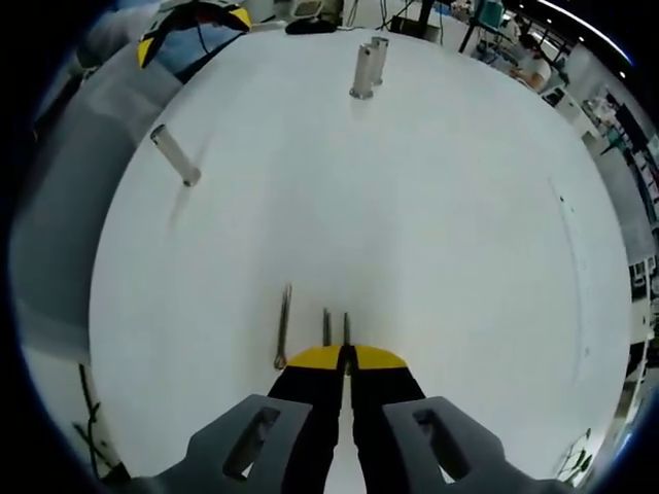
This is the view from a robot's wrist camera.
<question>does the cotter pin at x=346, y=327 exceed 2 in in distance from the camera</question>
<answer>yes</answer>
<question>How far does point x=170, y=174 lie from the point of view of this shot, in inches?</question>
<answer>It's 6.2 in away.</answer>
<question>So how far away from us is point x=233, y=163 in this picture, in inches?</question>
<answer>About 6.4 in from the camera.</answer>
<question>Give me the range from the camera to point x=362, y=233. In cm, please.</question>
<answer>It's about 14.8 cm away.</answer>
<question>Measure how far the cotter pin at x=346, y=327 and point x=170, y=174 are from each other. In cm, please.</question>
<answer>I get 21.3 cm.</answer>
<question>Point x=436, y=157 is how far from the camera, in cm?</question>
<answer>Estimated at 17.6 cm.</answer>
